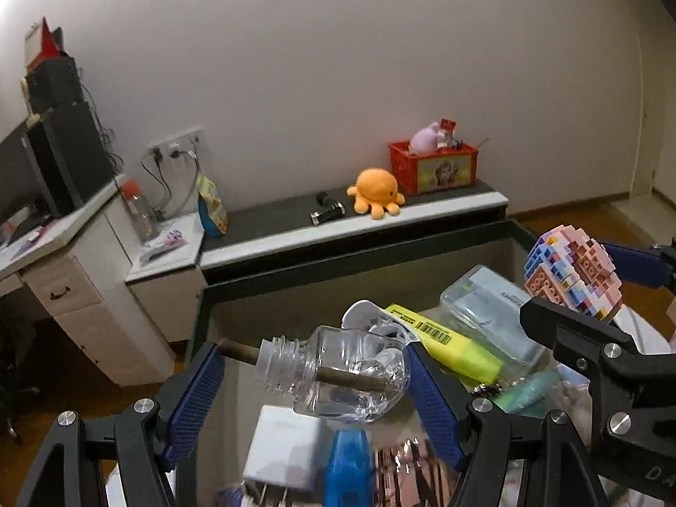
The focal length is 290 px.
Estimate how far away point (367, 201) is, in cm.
97.1
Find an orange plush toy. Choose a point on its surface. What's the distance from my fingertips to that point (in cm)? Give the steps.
Where the fingertips would meet: at (310, 344), depth ≈ 13.1 cm
Orange plush toy: at (374, 192), depth ≈ 94.2 cm
Ahead = object depth − fingertip depth = 94.2 − 13.1 = 81.1 cm
Right of the fingertips ≈ 21.2 cm
Down from the fingertips ≈ -29.0 cm
Total distance = √(ahead² + right² + down²) = √(81.1² + 21.2² + (-29.0)²) = 88.7 cm
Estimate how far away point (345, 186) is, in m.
1.22
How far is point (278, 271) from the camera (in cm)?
21.9
